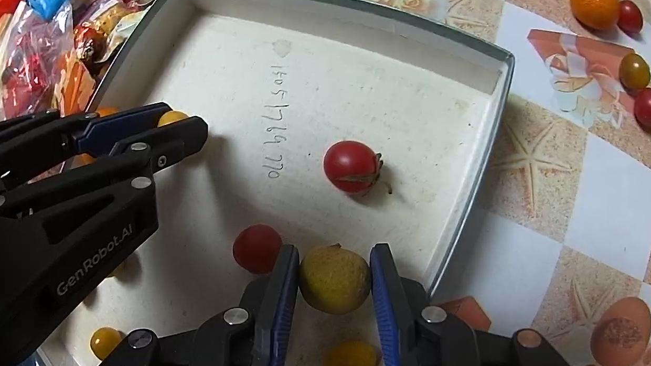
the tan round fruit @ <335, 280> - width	1.1 in
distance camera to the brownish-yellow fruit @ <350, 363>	4.5 in
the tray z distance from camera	6.0 in
